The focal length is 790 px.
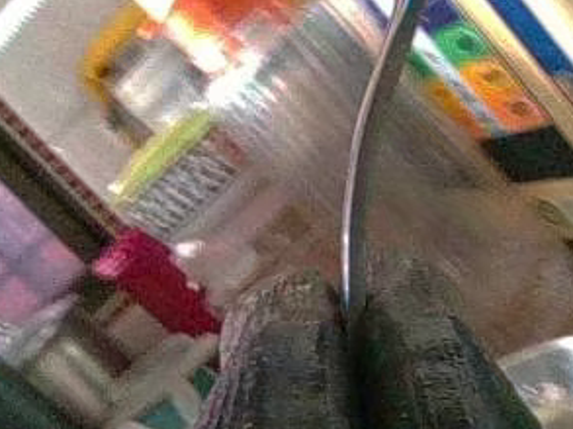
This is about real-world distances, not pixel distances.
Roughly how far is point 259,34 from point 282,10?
1.5cm

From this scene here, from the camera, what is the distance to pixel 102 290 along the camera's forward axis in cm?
87.3

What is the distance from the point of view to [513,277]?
0.391 meters

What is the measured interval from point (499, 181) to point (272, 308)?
1.074 ft

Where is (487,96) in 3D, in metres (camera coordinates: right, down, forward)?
(0.092, -0.053, 0.362)

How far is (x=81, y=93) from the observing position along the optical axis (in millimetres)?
856

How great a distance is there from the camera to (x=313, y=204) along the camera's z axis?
413 mm

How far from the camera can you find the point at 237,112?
38.9 cm

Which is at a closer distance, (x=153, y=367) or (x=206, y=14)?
(x=206, y=14)

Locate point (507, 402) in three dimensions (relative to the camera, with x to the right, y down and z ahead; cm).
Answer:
(1.9, 1.6, 6.7)

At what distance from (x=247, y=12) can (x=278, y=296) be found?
29.9 cm

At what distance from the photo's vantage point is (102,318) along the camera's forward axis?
830 millimetres

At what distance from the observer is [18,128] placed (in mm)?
845

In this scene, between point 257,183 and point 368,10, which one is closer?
point 368,10

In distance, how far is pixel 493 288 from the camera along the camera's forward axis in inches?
15.55

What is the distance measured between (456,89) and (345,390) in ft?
1.073

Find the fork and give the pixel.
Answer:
(403, 6)
